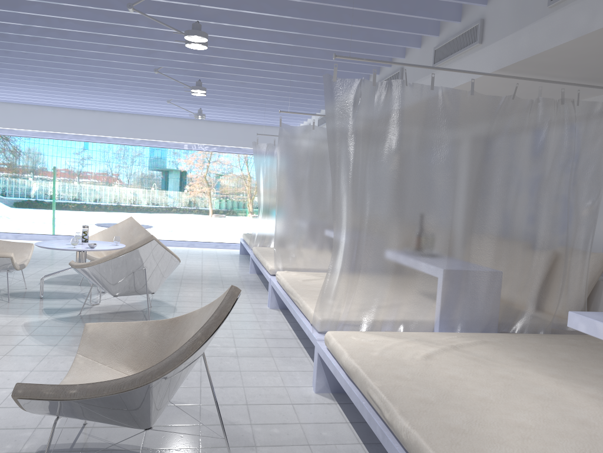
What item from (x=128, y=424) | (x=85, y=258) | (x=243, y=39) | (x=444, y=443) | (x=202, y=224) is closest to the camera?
(x=444, y=443)

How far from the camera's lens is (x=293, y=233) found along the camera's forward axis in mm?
5308

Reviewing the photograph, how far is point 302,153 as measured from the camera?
5.26m

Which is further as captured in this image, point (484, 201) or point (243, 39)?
point (243, 39)

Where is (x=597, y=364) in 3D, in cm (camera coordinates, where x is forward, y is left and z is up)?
(265, -150, -70)

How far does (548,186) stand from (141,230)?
466cm

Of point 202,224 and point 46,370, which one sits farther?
point 202,224

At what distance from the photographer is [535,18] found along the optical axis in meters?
2.86

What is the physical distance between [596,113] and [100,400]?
3305 mm

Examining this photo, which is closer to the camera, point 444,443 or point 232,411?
point 444,443

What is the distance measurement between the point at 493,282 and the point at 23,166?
1061 cm

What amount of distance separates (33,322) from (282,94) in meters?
4.24

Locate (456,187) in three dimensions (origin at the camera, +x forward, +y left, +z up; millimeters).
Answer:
(3167, -941, 237)

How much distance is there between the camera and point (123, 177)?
11.4 metres

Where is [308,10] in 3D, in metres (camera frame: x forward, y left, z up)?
(3.86, -0.05, 1.59)

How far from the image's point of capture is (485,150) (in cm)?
328

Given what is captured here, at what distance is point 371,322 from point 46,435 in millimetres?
1792

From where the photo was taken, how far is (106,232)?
6.30 metres

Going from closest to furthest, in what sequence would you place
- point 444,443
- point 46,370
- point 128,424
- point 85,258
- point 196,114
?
point 444,443, point 128,424, point 46,370, point 85,258, point 196,114

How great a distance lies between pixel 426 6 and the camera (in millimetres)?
3659

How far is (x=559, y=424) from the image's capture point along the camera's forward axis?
6.00ft

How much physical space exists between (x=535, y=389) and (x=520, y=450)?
2.12 ft

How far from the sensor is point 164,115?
9758mm
